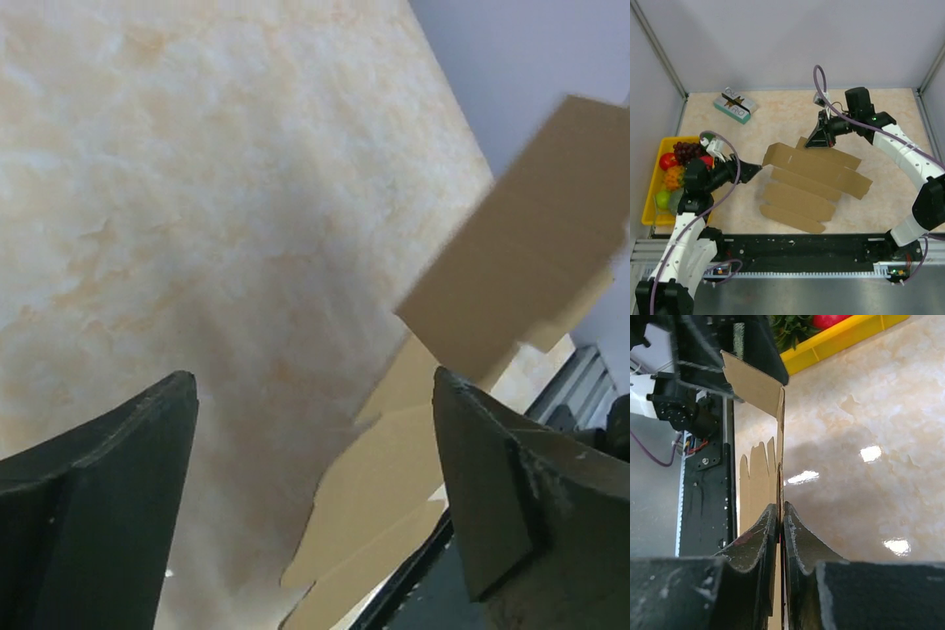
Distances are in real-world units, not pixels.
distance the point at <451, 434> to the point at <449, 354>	3.3cm.
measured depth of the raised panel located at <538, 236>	14.5cm.
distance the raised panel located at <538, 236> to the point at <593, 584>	10.2cm.
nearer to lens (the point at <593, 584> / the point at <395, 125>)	The point at <593, 584>.
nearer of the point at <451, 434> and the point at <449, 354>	The point at <451, 434>.
